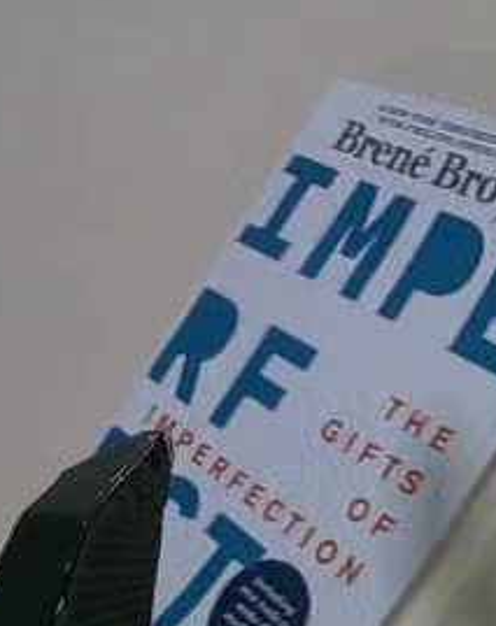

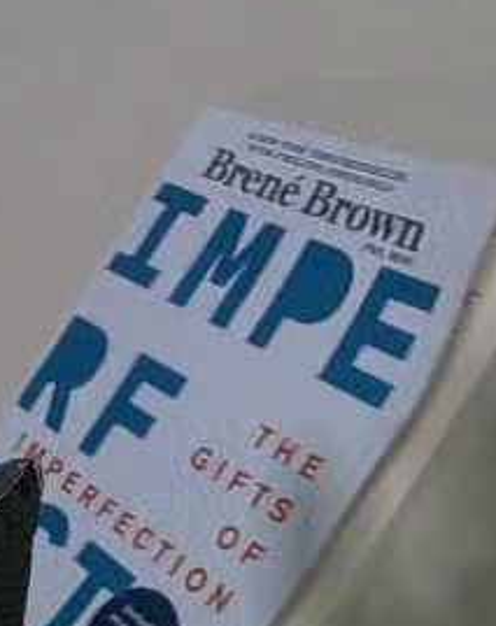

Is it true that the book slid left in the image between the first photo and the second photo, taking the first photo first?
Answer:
yes
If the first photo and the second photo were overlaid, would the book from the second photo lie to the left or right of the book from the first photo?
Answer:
left
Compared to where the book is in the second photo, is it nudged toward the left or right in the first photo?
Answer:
right
